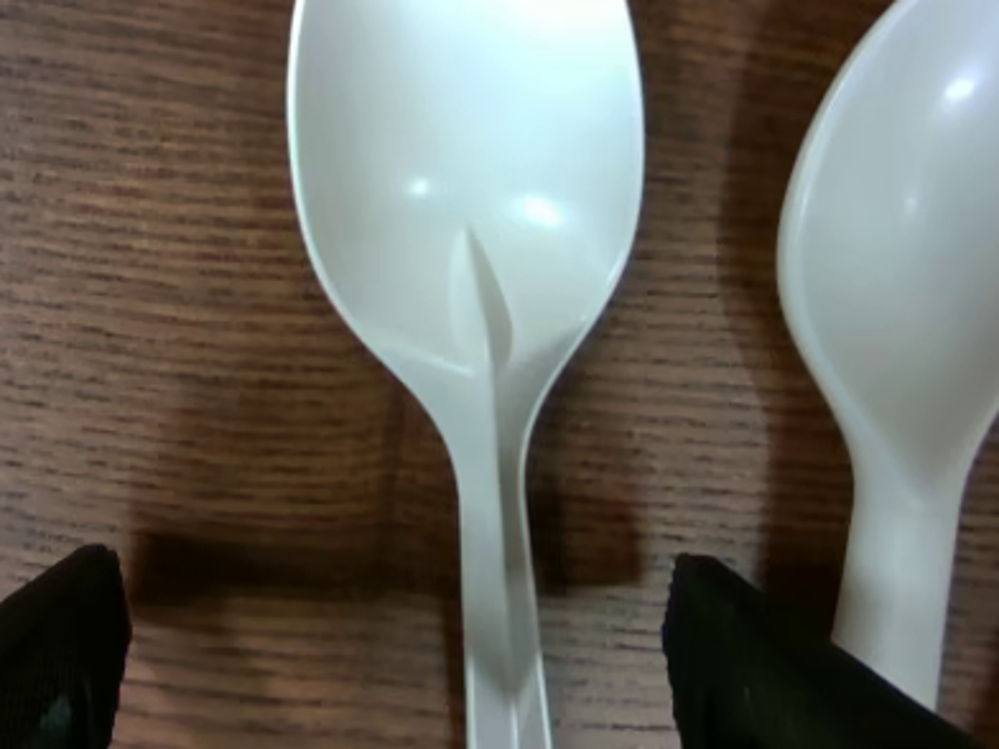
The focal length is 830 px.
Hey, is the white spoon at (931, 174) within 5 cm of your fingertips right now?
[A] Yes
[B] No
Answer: [B]
